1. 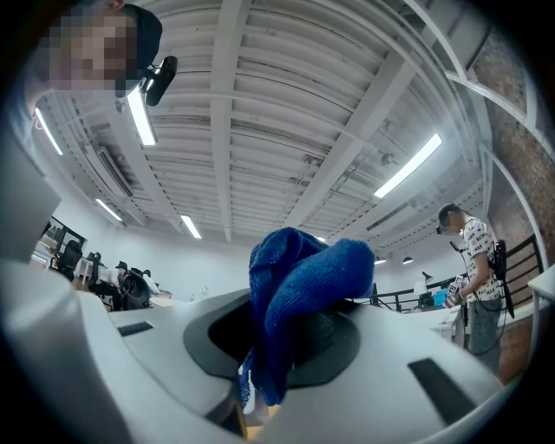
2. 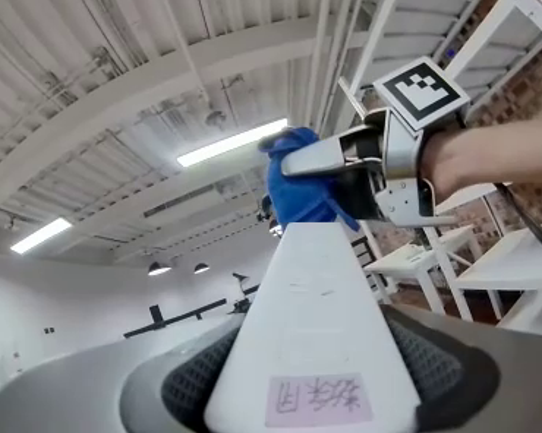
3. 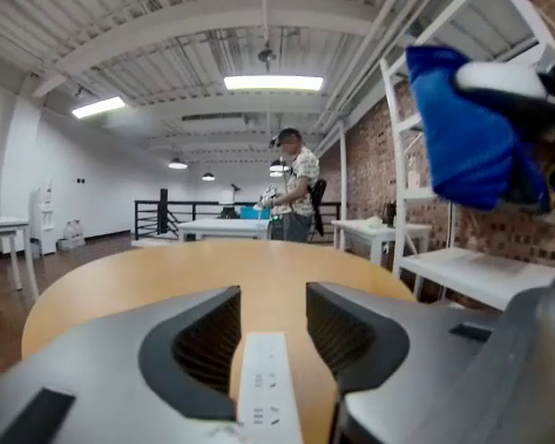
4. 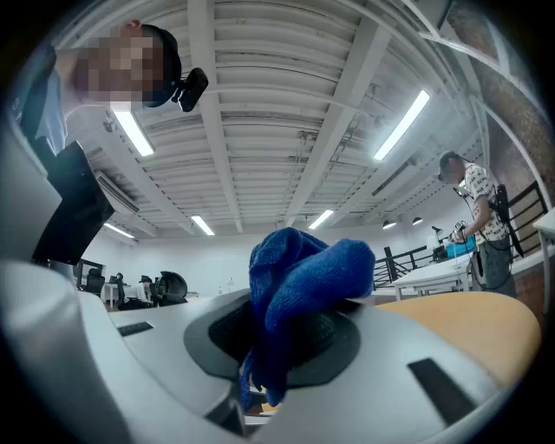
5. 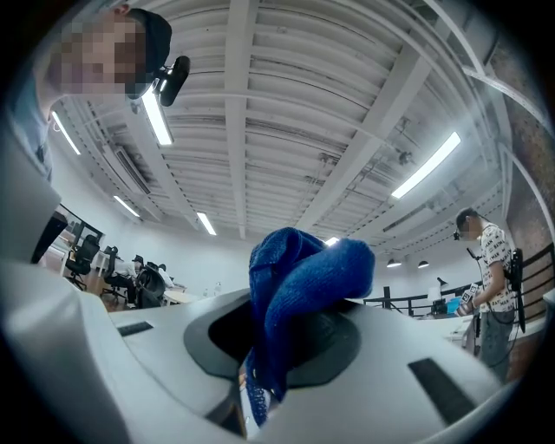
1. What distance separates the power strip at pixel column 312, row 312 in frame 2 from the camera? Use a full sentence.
From the lens, the power strip at pixel column 312, row 312 in frame 2 is about 0.09 meters away.
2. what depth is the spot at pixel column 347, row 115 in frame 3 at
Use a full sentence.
From where the picture was taken, the spot at pixel column 347, row 115 in frame 3 is about 2.83 meters away.
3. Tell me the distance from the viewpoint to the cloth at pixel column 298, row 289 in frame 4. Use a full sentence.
The cloth at pixel column 298, row 289 in frame 4 appears at a camera distance of 0.07 meters.
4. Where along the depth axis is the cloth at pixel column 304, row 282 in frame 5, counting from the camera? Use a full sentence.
The cloth at pixel column 304, row 282 in frame 5 appears at a camera distance of 0.07 meters.
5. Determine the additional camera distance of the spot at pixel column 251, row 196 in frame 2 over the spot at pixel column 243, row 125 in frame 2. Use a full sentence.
With the spot at pixel column 243, row 125 in frame 2 set to zero depth, the spot at pixel column 251, row 196 in frame 2 sits at 1.61 meters.
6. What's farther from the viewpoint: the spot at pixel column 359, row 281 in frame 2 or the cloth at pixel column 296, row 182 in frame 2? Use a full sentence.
Ranking the spot at pixel column 359, row 281 in frame 2 and the cloth at pixel column 296, row 182 in frame 2 by depth, the farther comes out as the cloth at pixel column 296, row 182 in frame 2.
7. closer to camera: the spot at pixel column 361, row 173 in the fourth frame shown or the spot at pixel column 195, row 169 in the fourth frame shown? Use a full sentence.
Of the two, the spot at pixel column 361, row 173 in the fourth frame shown and the spot at pixel column 195, row 169 in the fourth frame shown, the one nearest the camera is the spot at pixel column 195, row 169 in the fourth frame shown.
